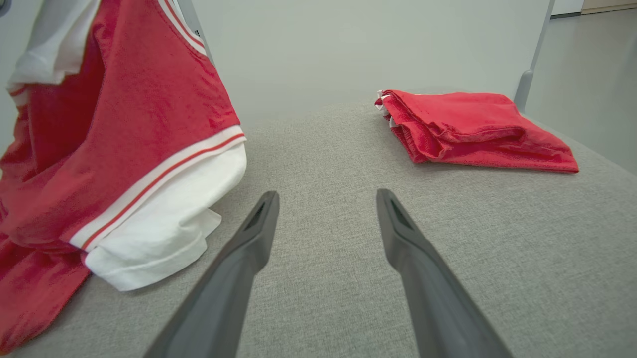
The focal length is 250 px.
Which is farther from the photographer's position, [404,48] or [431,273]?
[404,48]

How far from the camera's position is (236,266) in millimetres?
70

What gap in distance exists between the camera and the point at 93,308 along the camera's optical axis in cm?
18.2

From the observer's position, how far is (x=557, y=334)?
0.133m

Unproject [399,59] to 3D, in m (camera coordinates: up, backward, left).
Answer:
(0.329, -0.683, -0.227)

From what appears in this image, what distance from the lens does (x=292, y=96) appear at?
0.705 metres

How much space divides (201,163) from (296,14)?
0.531 metres

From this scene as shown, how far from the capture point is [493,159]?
0.236m

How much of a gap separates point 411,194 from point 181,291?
0.682 ft

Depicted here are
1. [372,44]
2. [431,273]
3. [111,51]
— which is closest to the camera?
[431,273]

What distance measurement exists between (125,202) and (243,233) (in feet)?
0.580

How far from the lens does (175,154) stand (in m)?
0.219

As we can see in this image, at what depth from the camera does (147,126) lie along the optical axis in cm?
20.5

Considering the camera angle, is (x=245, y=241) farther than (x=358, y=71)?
No

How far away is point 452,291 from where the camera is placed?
64 millimetres

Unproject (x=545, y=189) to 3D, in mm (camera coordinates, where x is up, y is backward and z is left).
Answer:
(-11, -213, -202)

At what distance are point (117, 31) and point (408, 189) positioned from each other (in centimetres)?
27.3

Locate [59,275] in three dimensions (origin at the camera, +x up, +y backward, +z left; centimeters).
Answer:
(-8.2, -19.3, 21.7)

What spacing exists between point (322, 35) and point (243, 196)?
0.538 m

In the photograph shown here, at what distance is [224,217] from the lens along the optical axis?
23.5 centimetres

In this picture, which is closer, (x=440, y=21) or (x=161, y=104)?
(x=161, y=104)

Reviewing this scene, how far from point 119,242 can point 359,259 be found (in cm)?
18.0

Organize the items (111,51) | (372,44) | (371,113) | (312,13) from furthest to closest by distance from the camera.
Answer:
1. (372,44)
2. (312,13)
3. (371,113)
4. (111,51)
